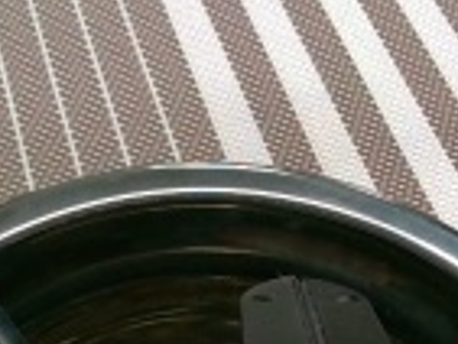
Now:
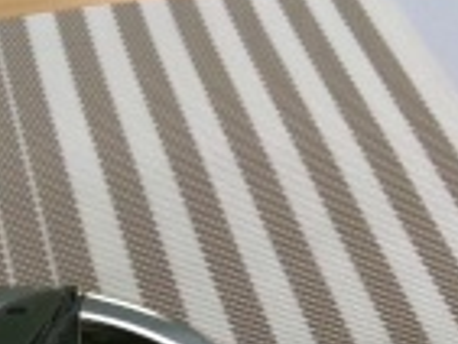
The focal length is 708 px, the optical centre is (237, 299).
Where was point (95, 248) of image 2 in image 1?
[227, 143]
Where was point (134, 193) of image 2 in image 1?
[266, 79]
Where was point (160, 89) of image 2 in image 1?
out of view
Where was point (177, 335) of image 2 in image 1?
[393, 218]
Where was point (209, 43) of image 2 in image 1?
out of view
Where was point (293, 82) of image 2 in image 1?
out of view
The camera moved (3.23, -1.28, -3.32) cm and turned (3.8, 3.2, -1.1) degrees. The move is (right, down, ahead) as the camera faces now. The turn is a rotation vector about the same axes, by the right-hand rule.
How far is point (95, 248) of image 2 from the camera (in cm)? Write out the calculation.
In image 1: (227, 143)
Lens distortion: small
Without the rotation = (227, 143) rotated by (-3.8, -3.2, 1.1) degrees = (190, 191)
Disparity in x = 190 − 95 = 95 px
Pixels from centre = 190 − 237 = -47 px
Depth = (focal length × move right − pixels from centre × move ahead) ÷ disparity = (708 × 3.23 − (-47) × (-3.32)) ÷ 95 = (2286.84 − 156.04) ÷ 95 = 2130.8 ÷ 95 = 22.4 cm
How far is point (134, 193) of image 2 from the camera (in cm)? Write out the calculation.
In image 1: (266, 79)
Lens distortion: small
Without the rotation = (266, 79) rotated by (-3.8, -3.2, 1.1) degrees = (230, 130)
Disparity in x = 230 − 134 = 96 px
Pixels from centre = 230 − 237 = -7 px
Depth = (focal length × move right − pixels from centre × move ahead) ÷ disparity = (708 × 3.23 − (-7) × (-3.32)) ÷ 96 = (2286.84 − 23.24) ÷ 96 = 2263.6 ÷ 96 = 23.6 cm
